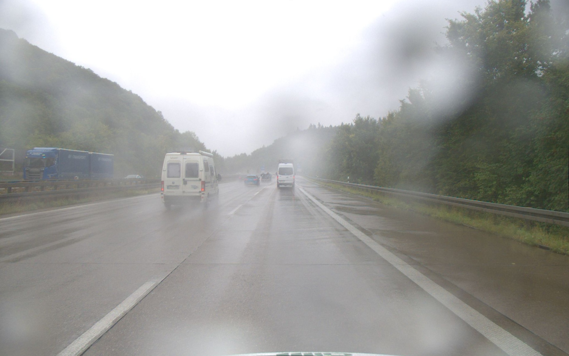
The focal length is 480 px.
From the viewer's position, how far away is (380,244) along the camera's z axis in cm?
1097

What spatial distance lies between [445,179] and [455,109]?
5525 millimetres

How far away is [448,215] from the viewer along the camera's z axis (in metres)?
16.6

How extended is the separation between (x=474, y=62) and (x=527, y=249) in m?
13.4

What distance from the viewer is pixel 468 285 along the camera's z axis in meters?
6.97

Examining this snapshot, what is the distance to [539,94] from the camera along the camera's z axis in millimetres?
22562

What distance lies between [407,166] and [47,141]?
2275 inches

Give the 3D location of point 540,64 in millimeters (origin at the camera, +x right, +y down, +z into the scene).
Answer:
(13682, -5724, 26094)

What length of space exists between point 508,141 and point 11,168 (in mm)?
62907

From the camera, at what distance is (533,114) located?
62.4 feet

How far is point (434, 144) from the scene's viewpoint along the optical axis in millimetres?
30553

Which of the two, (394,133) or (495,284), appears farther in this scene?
(394,133)

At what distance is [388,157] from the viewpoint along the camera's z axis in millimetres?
43337

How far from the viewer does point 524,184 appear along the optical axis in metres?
20.2

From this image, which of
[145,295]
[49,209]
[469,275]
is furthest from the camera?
[49,209]

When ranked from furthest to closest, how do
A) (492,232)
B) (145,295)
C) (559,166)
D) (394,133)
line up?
(394,133), (559,166), (492,232), (145,295)

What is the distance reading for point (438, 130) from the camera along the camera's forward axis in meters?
30.9

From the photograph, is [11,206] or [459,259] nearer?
[459,259]

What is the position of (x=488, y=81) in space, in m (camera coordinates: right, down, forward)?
(9.56, -4.28, 22.95)

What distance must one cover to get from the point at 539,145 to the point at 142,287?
16.3m

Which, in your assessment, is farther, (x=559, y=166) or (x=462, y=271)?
(x=559, y=166)

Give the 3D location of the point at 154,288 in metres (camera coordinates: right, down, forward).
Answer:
(-1.87, 1.51, 6.66)

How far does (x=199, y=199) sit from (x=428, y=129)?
732 inches
